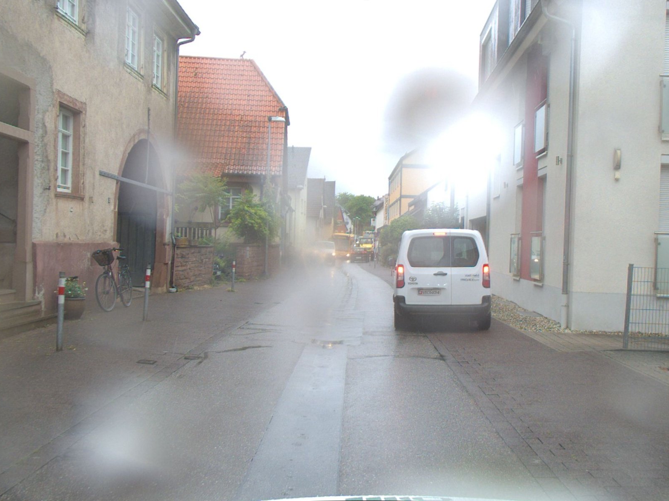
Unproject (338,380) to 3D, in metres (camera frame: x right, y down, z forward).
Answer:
(0.05, 1.40, 7.63)

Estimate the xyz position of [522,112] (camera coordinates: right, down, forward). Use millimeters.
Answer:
(5191, -3641, 18450)

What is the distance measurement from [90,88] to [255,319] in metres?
5.28

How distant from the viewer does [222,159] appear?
1164 inches

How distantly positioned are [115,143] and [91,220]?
76.2 inches

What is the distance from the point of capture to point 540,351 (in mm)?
9537

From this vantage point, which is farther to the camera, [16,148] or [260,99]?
[260,99]

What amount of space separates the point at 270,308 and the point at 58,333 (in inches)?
242

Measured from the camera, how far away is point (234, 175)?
2884cm

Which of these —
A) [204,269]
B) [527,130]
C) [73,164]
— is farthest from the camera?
[204,269]

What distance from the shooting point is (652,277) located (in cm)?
1261

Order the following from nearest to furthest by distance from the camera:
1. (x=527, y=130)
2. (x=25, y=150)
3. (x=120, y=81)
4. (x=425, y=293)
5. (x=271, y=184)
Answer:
(x=25, y=150)
(x=425, y=293)
(x=120, y=81)
(x=527, y=130)
(x=271, y=184)

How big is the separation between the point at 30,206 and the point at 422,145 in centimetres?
5498

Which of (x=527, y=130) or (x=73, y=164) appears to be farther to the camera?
(x=527, y=130)

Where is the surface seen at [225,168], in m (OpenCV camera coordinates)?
(-4.62, -3.37, 29.06)

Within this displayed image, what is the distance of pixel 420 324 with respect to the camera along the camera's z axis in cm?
1186

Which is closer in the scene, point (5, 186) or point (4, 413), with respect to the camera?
point (4, 413)

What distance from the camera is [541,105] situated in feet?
51.8

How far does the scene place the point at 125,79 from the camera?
15.1 metres

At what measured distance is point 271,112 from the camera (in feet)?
104

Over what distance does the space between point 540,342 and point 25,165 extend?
8.54 meters

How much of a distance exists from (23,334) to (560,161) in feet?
33.9

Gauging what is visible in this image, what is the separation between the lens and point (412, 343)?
37.2 feet
